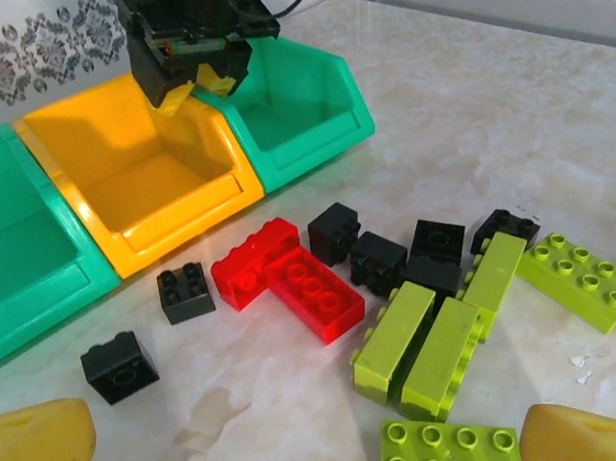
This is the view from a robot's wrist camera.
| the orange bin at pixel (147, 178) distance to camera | 0.402 metres |
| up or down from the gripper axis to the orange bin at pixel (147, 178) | down |
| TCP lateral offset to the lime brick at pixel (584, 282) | right 0.163 metres |
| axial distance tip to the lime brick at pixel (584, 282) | 0.153 metres |
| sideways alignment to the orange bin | left 0.148 metres |
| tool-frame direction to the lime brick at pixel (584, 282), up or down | down |
